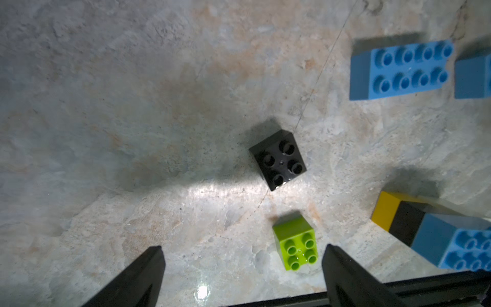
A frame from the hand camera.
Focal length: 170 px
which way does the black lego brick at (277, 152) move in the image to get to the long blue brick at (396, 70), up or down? up
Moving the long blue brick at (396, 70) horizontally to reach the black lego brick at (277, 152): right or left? left
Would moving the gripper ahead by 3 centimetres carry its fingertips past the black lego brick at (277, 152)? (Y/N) N
